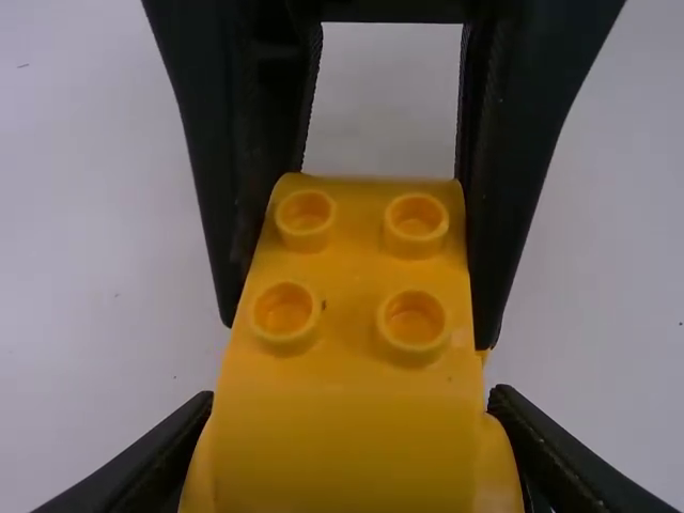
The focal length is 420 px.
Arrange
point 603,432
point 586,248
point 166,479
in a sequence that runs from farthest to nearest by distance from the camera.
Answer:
point 586,248
point 603,432
point 166,479

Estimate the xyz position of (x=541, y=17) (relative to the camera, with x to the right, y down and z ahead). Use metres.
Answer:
(0.023, -0.030, 0.050)

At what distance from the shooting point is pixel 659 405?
103 mm

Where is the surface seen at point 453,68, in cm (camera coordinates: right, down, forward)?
(4.7, -8.8, 19.1)

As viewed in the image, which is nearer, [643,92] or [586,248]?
[586,248]

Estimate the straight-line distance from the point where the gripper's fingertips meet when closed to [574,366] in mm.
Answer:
61

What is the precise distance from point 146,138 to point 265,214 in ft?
0.428

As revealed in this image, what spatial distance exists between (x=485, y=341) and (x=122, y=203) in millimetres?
136

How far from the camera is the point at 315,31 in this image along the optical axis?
0.101 m

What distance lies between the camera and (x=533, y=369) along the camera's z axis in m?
0.109

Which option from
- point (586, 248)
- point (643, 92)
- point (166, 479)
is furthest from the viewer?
point (643, 92)

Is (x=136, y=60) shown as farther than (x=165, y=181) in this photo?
Yes

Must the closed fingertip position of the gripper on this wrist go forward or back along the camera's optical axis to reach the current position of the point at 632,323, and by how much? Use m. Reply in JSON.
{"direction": "forward", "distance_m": 0.021}

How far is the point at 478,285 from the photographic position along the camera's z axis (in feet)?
0.204

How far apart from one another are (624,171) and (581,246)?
4.2cm

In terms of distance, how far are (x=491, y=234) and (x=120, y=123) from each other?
0.175 m

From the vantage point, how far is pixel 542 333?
115 mm

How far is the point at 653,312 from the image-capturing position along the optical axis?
0.118 m

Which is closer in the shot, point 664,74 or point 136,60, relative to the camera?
point 664,74

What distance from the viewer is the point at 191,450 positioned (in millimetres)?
69

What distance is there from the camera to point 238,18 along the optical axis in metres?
0.055

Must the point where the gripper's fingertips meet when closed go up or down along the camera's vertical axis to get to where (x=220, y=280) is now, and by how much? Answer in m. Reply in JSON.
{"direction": "up", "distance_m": 0.031}

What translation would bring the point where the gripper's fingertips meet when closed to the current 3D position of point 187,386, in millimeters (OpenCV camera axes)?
(-44, -1, 15)

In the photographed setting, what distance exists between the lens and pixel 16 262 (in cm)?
13.5

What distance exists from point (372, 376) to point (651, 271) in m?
0.115

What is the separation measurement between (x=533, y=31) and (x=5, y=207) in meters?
0.178

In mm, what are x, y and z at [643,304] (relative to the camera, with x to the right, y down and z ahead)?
(84, 13, 119)
